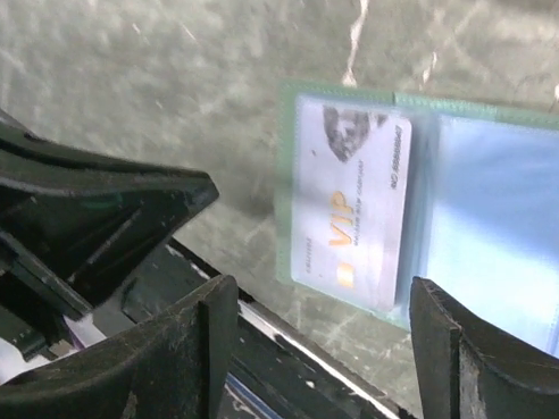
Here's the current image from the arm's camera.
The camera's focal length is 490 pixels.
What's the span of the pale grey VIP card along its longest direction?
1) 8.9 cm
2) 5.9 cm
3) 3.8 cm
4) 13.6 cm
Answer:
1) 8.9 cm
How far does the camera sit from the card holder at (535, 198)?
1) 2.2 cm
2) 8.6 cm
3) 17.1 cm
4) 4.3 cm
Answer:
3) 17.1 cm
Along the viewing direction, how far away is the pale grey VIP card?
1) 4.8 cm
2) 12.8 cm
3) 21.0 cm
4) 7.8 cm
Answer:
3) 21.0 cm
